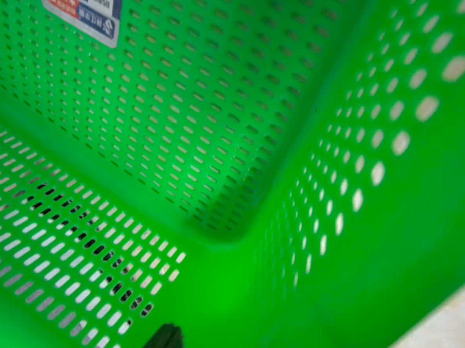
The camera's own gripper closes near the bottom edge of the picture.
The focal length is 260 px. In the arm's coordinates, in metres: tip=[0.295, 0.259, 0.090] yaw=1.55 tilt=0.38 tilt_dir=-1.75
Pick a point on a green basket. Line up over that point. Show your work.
Green basket: pixel (258, 178)
Where the gripper would land: (303, 232)
Gap right in the image ≈ -0.030 m
Gap up in the image ≈ 0.029 m
Image right, in the arm's axes = (cos(yaw), sin(yaw)) = (cos(1.55), sin(1.55)) = (0.021, 1.000)
Image up, in the arm's axes = (-sin(yaw), cos(yaw)) = (-1.000, 0.021)
Move = gap right × image right + gap up × image up = -0.030 × (0.021, 1.000) + 0.029 × (-1.000, 0.021) = (-0.030, -0.029) m
New position = tip + move = (0.295, 0.259) + (-0.030, -0.029) = (0.265, 0.230) m
Length of the move = √((-0.030)² + (-0.029)²) = 0.042 m
Already lined up (within 0.02 m)? 0.042 ≥ 0.02, so no
